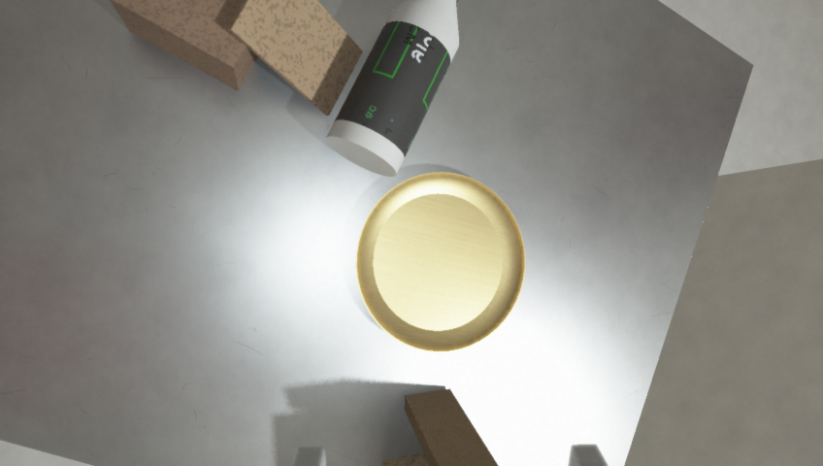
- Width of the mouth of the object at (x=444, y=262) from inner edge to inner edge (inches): 6.3 inches
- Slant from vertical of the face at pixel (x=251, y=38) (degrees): 52°
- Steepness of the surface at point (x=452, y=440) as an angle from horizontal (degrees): 73°
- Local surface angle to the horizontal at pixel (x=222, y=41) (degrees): 0°
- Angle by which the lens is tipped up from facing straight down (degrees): 16°
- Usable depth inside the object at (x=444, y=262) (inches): 0.5 inches
